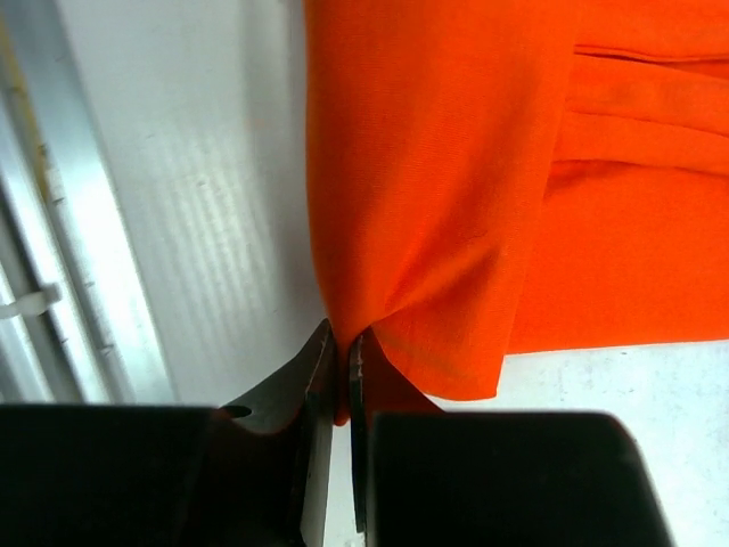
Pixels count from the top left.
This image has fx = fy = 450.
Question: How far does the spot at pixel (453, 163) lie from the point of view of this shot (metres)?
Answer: 0.146

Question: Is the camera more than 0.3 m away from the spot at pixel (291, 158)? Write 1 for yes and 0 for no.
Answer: 0

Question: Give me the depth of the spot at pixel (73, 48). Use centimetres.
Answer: 14.1

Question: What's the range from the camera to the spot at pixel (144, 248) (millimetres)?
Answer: 159

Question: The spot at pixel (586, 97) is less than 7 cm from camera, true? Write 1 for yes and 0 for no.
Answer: 0

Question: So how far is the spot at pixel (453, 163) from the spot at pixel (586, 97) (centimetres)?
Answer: 5.4

